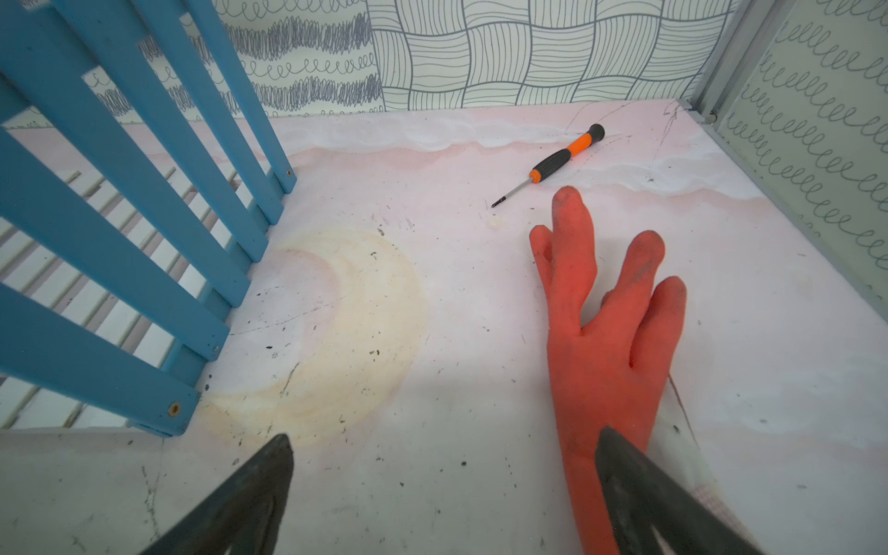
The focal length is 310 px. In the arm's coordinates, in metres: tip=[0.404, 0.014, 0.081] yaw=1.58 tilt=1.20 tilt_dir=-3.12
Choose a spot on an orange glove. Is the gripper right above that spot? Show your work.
Orange glove: pixel (608, 357)
Spot straight below the gripper: (446, 492)
Error right in the image ≈ 0.078 m
Error up in the image ≈ 0.046 m
Image right, in the arm's axes = (cos(yaw), sin(yaw)) = (cos(1.58), sin(1.58)) = (-0.009, 1.000)
Image up, in the arm's axes = (-sin(yaw), cos(yaw)) = (-1.000, -0.009)
Move = error right × image right + error up × image up = 0.078 × (-0.009, 1.000) + 0.046 × (-1.000, -0.009) = (-0.047, 0.078) m
Target = tip + move = (0.404, 0.014) + (-0.047, 0.078) = (0.357, 0.092) m
Length of the move = √((-0.047)² + 0.078²) = 0.091 m
Lined up (within 0.02 m)? 0.091 ≥ 0.02, so no
